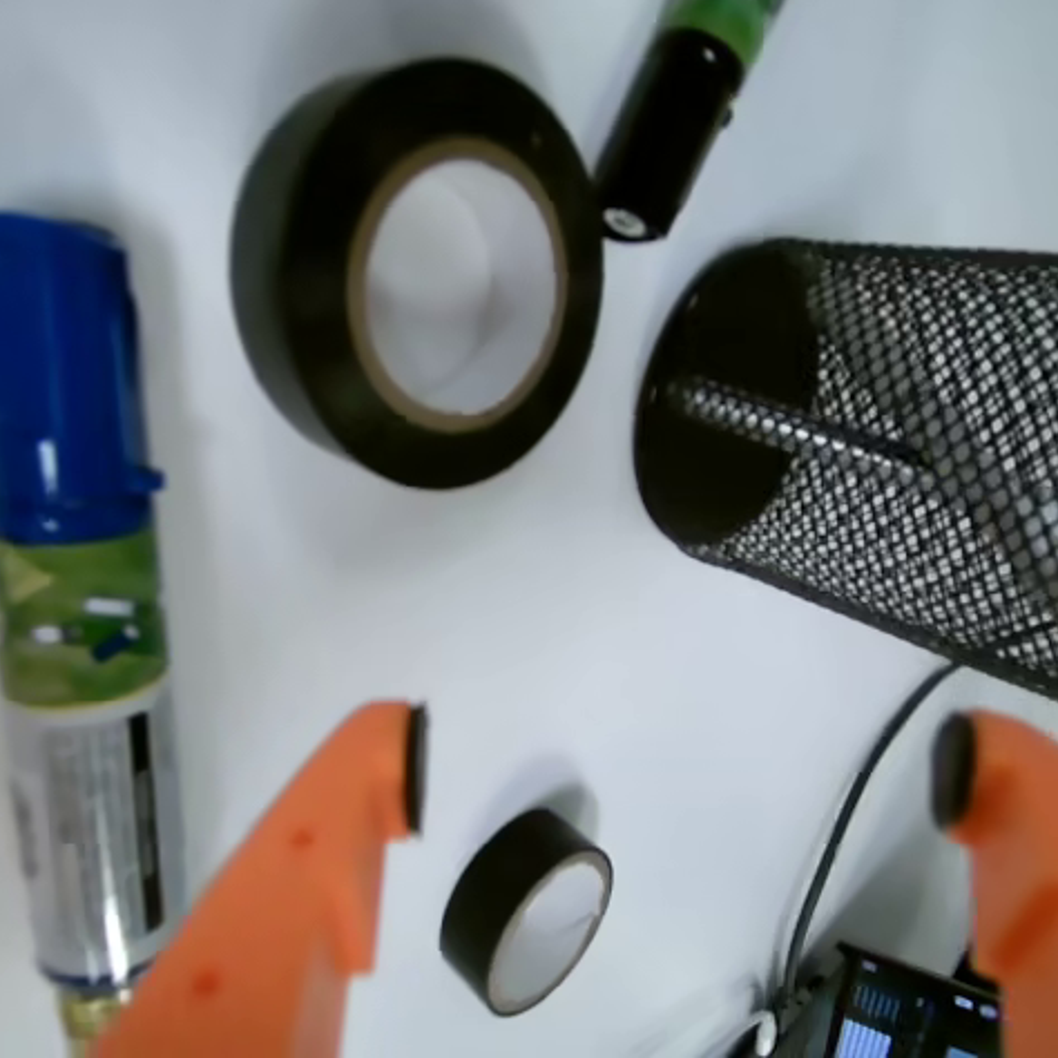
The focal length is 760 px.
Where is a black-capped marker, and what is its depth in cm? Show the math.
Location: (668, 119)
Edge pixels: (633, 84), (724, 124)
Size in pixels = sqrt((724 - 633)^2 + (124 - 84)^2) = 99 px
Physical size: about 1.9 cm
Distance from the camera = focal length * physical size / size in pixels = 760 * 1.9 / 99 = 14.6 cm
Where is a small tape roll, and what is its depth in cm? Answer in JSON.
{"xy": [527, 911], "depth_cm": 18.8}
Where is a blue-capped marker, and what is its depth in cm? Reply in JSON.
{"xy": [65, 635], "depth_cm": 9.1}
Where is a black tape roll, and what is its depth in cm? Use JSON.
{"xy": [418, 264], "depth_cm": 12.7}
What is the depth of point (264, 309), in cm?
10.3
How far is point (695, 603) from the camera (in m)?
0.231
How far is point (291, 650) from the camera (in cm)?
13.6
